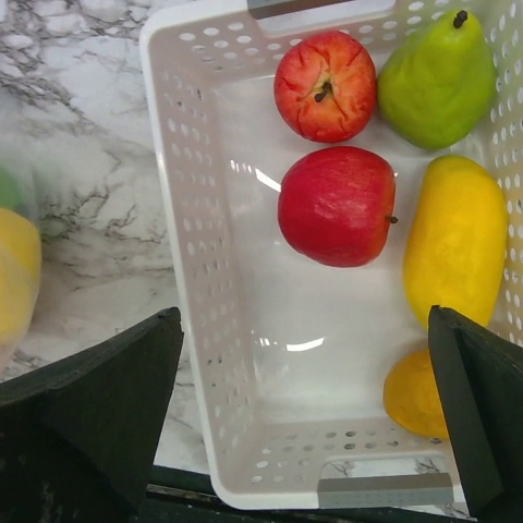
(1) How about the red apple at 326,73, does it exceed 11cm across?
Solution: No.
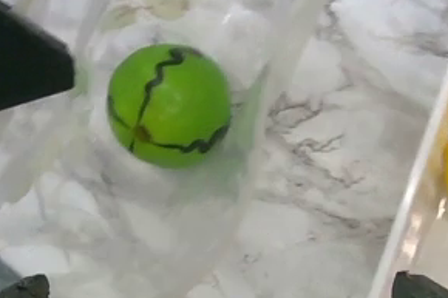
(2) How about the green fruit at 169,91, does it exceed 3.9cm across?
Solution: Yes.
